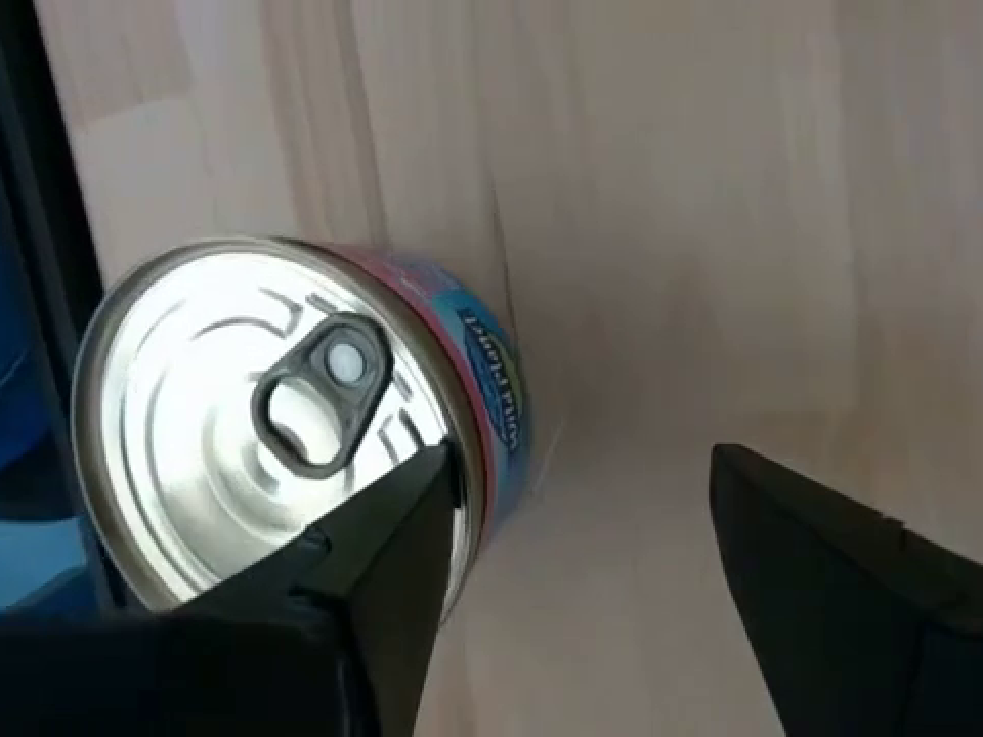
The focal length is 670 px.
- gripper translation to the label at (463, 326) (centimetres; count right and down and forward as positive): -2.1, -2.1, +1.8
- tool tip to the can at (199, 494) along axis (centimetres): 0.8
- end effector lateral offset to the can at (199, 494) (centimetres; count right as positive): -6.9
